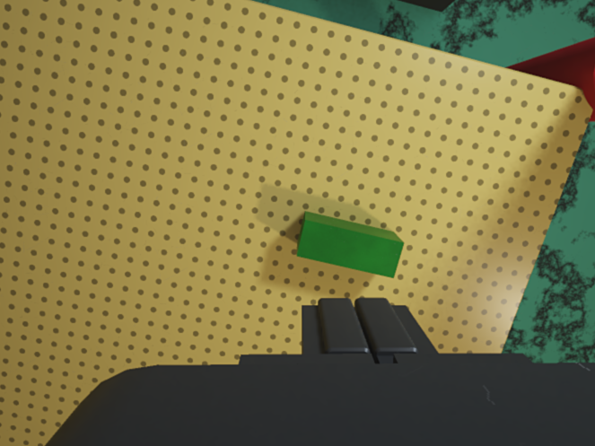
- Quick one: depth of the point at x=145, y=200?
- 17 inches
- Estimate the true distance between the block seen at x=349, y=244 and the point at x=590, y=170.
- 46 inches
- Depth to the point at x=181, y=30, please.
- 16 inches
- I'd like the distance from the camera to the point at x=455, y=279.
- 18 inches
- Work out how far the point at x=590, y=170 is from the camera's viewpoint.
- 47 inches
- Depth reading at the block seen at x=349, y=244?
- 16 inches
